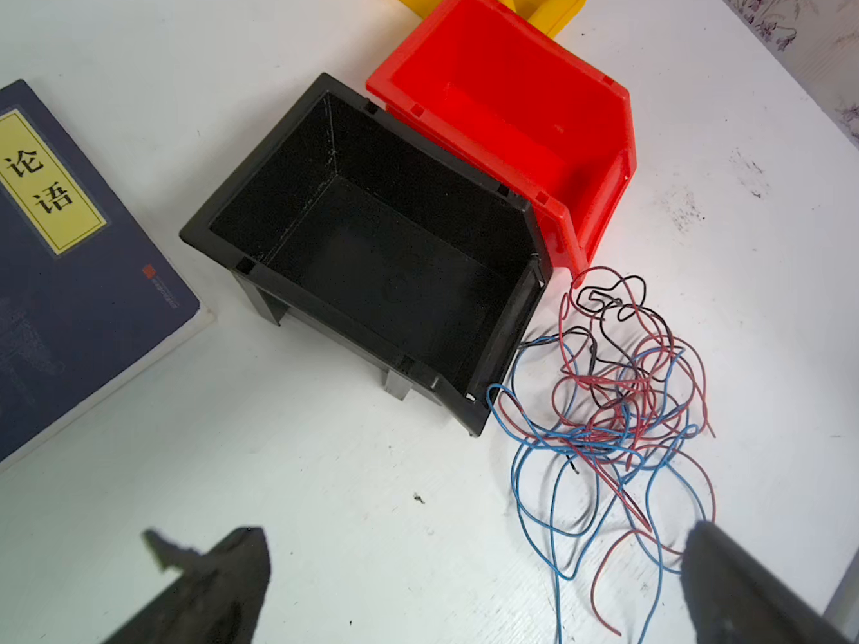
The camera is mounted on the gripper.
The along-axis distance from the fingertips to the dark blue book at (27, 300) works out to 150 mm.
The black plastic bin at (366, 230) sits 244 mm from the gripper's fingertips.
To point right at the red plastic bin at (481, 83), I need to shift 5 mm to the right and 75 mm up.
In camera coordinates, the red plastic bin at (481, 83) has a depth of 347 mm.
